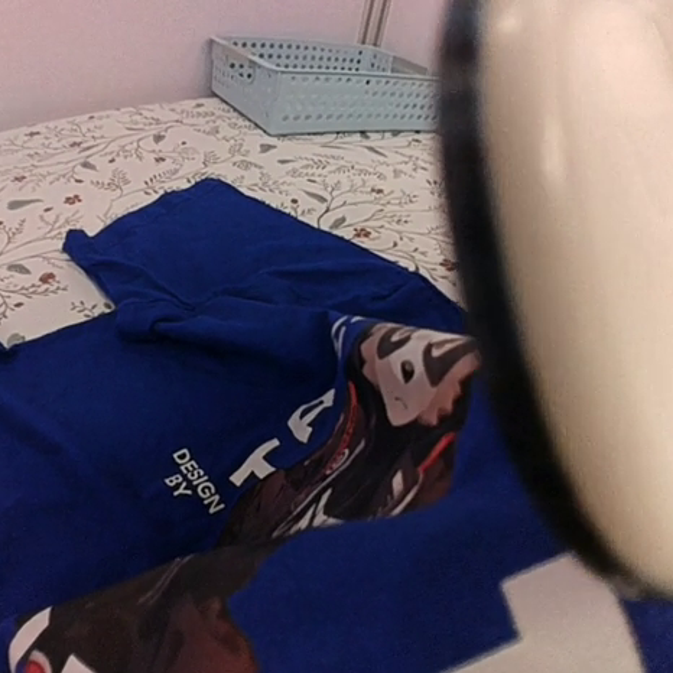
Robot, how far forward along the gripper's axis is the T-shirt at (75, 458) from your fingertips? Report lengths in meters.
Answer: 0.089 m
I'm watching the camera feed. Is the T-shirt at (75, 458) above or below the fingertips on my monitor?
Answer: above
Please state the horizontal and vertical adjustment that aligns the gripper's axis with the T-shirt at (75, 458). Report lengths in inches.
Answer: left 4.7 in and down 1.7 in
